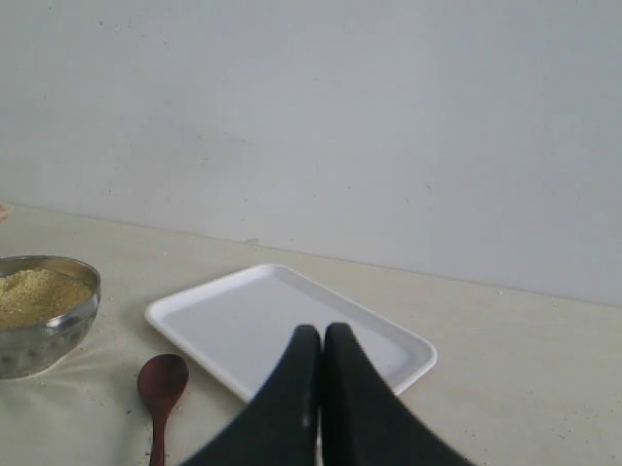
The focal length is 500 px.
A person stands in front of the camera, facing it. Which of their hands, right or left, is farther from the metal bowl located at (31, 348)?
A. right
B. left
B. left
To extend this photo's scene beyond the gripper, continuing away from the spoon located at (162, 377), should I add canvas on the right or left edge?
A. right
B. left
A. right
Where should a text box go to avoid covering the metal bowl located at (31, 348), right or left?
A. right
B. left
A. right
